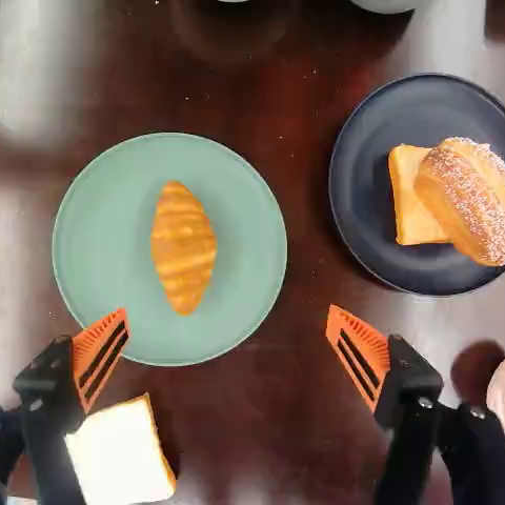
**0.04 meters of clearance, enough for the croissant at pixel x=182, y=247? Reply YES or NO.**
NO.

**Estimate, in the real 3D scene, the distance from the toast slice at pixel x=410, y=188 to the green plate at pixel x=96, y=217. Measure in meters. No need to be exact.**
0.35 meters.

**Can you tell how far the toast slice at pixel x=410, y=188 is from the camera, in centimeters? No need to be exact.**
27 centimeters.

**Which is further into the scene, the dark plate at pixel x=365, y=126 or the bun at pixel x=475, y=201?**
The dark plate.

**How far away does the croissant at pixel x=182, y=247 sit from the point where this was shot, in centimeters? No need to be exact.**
24 centimeters.

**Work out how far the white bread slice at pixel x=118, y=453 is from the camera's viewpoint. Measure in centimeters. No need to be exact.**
27 centimeters.

